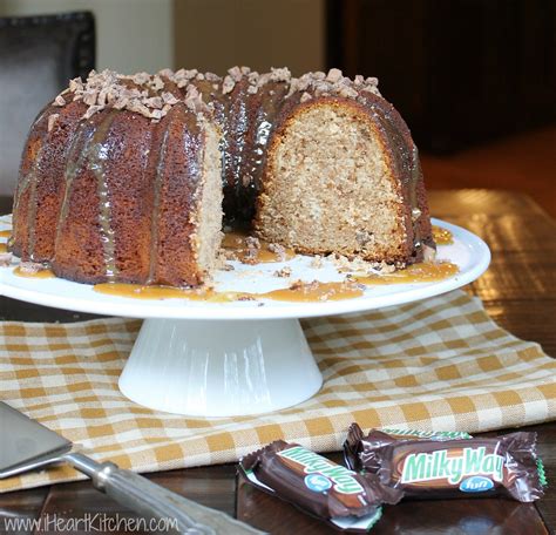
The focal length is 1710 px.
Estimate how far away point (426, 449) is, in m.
0.88
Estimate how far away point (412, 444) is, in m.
0.89
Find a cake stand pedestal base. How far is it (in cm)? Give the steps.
Position in the image: (221, 366)
Opposite edges: (124, 368), (317, 366)
Apparent span = √((317 - 124)² + (368 - 366)²) = 193 px
True span ≈ 11.1 cm
Depth = focal length × true span / apparent span = 1710 × 11.1 / 193 = 98.3 cm
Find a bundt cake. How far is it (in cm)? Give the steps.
Position in the image: (215, 169)
Opposite edges: (18, 183), (419, 166)
Apparent span = √((419 - 18)² + (183 - 166)²) = 401 px
True span ≈ 24.4 cm
Depth = focal length × true span / apparent span = 1710 × 24.4 / 401 = 104.0 cm
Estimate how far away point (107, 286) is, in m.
0.97
